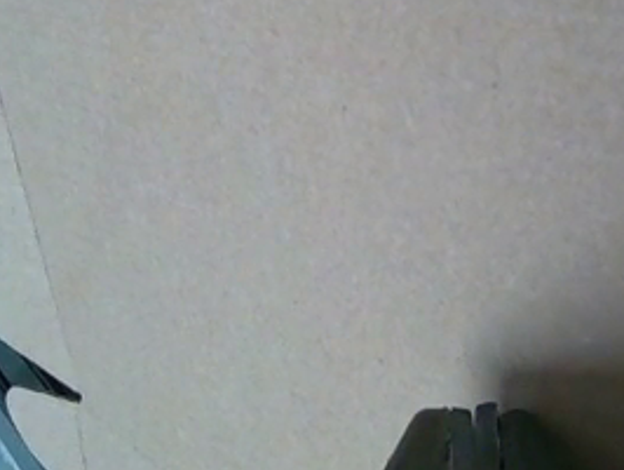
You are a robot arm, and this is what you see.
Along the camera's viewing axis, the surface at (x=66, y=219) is 18.5cm out.
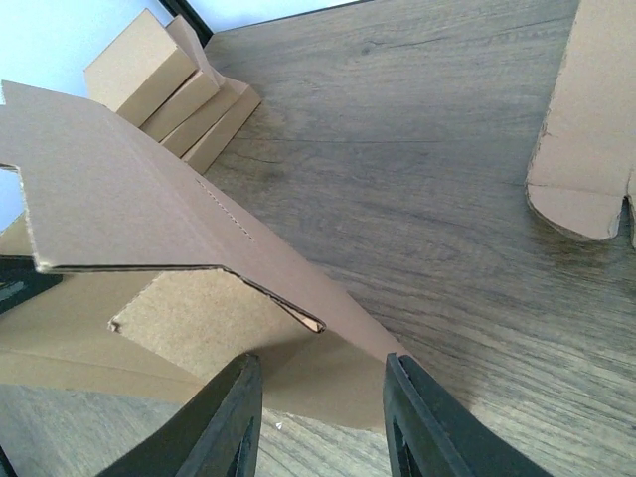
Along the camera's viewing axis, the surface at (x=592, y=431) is 21.3cm out.
